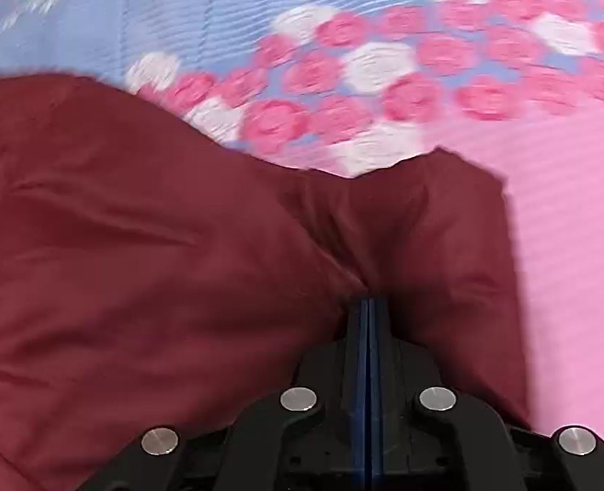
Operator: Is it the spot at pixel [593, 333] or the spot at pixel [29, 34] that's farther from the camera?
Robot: spot at pixel [29, 34]
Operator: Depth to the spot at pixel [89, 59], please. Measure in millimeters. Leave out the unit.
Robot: 281
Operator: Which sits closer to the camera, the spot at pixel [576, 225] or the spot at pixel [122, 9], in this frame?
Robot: spot at pixel [576, 225]
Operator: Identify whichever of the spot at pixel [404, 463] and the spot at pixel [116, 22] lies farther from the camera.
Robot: spot at pixel [116, 22]
